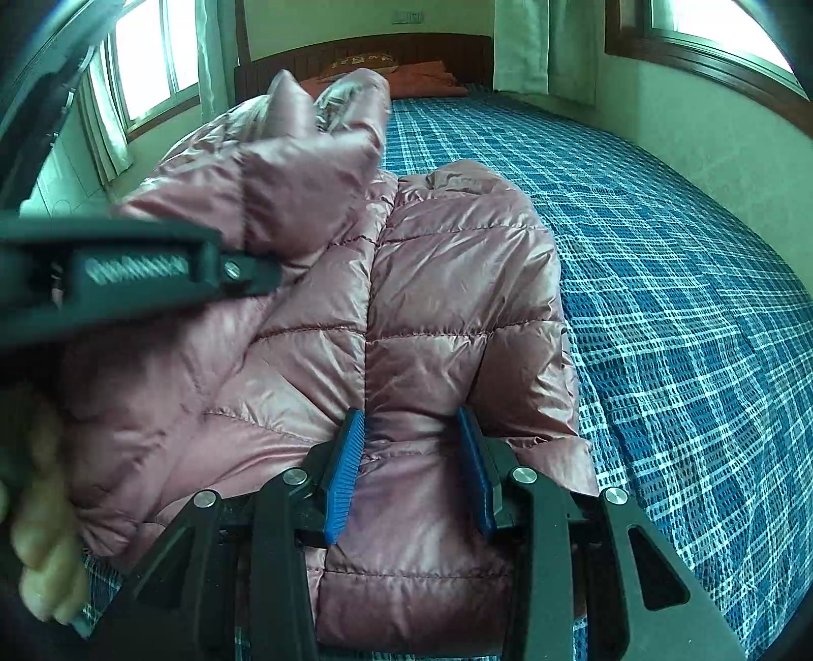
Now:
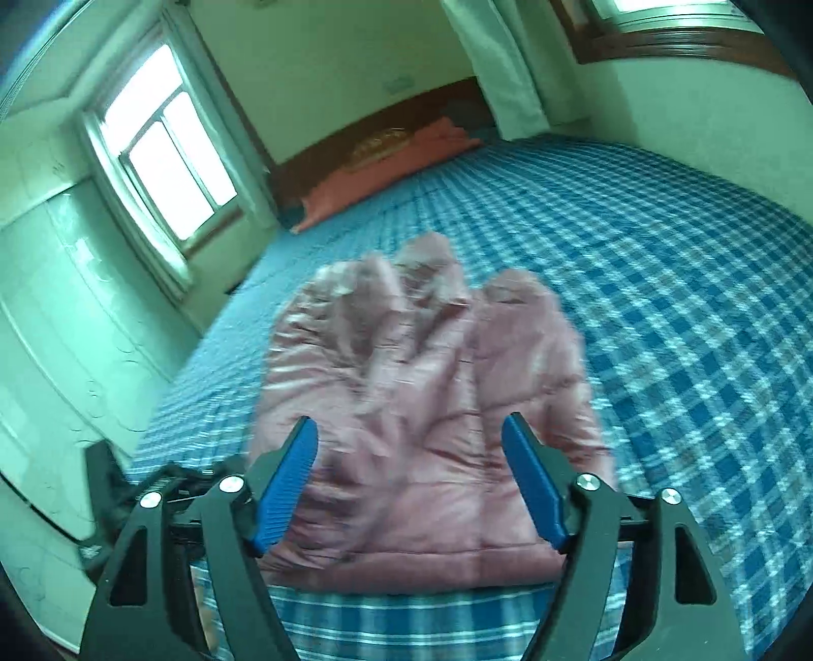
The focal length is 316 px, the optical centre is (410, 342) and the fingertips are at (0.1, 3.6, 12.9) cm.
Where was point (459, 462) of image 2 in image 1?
[321, 409]
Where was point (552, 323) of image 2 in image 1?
[518, 221]
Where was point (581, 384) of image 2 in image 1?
[553, 324]
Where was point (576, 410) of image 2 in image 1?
[540, 361]
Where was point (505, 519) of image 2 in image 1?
[385, 525]
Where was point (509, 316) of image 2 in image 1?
[454, 204]
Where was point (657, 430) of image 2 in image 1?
[651, 423]
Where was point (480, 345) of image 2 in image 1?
[399, 224]
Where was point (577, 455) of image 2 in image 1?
[538, 436]
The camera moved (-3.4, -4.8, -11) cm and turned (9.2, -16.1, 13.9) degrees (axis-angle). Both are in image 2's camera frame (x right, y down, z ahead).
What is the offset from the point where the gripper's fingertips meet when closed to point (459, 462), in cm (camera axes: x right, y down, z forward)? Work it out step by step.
Match in image 1: (321, 409)
Lens distortion: too large to triangulate
Estimated depth ≈ 21.3 cm
Right of the camera ≈ 3.5 cm
Down from the camera ≈ 8.6 cm
From the fingertips = (right, down, depth) - fingertips = (3.5, 8.6, 21.3) - (0.1, 3.6, 12.9) = (3.4, 5.0, 8.4) cm
Between the fingers? no
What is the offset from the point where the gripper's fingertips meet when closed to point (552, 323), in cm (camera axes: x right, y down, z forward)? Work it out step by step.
Match in image 1: (518, 221)
Lens distortion: too large to triangulate
Estimated depth ≈ 27.1 cm
Right of the camera ≈ 13.2 cm
Down from the camera ≈ -1.8 cm
From the fingertips = (right, down, depth) - fingertips = (13.2, -1.8, 27.1) - (0.1, 3.6, 12.9) = (13.1, -5.4, 14.2) cm
Between the fingers? no
